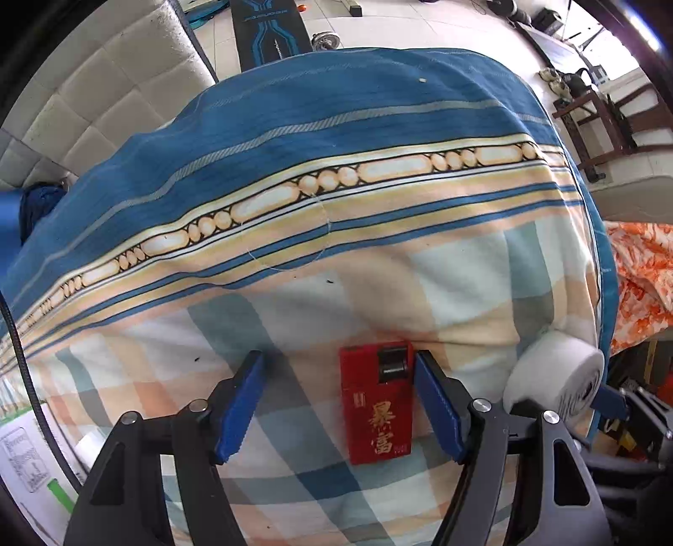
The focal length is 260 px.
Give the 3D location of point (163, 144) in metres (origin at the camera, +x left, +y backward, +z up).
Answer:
(0.084, -0.090, 0.068)

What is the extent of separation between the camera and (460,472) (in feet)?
0.40

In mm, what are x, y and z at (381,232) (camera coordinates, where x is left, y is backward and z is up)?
(-16, -95, 20)

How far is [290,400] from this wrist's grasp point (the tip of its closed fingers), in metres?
0.03

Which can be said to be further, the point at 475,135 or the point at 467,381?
the point at 467,381

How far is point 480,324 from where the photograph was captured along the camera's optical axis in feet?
0.34

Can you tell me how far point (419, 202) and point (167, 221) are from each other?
4.16 inches

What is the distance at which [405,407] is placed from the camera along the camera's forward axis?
0.351 ft

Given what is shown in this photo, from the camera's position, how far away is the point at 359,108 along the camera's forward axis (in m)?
0.09

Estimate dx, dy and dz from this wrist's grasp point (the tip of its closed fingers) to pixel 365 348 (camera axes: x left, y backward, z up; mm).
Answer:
(-12, 24, 8)

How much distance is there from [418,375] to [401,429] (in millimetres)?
33

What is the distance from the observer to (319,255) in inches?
3.86

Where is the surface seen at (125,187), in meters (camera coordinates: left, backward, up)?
(0.106, -0.090, 0.049)

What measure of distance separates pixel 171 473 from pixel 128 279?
130mm

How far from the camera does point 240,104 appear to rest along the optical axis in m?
0.09

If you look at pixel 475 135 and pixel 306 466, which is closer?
pixel 475 135

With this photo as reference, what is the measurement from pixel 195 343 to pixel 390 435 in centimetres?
10.2

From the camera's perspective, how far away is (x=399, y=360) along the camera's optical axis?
0.345 ft

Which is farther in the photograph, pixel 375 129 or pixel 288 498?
pixel 288 498

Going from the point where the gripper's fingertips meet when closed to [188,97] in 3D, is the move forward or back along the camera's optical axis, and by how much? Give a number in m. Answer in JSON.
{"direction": "forward", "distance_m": 0.212}

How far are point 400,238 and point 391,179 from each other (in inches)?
0.91

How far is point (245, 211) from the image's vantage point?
0.09 meters

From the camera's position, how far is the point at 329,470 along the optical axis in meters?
0.12

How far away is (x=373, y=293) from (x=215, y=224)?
0.07 meters

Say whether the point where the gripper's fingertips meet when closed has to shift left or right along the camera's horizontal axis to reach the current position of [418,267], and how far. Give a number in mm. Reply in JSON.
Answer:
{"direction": "right", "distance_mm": 32}
